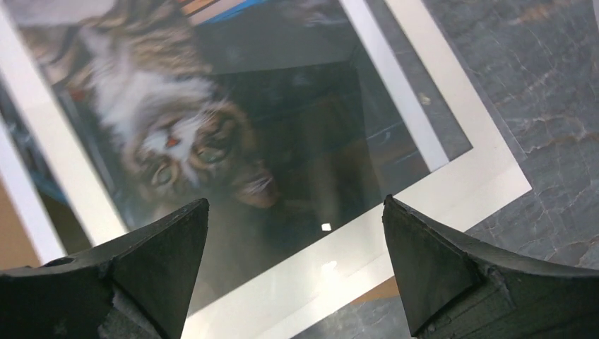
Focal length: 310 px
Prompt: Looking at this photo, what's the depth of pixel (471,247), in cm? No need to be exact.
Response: 9 cm.

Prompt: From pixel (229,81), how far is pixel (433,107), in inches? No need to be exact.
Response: 6 in.

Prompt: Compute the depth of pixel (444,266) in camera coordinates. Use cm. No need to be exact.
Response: 9 cm.

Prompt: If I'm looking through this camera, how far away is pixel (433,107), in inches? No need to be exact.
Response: 9 in.

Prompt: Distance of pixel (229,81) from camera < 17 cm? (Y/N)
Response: N.

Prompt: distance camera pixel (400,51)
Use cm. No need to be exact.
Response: 23 cm.

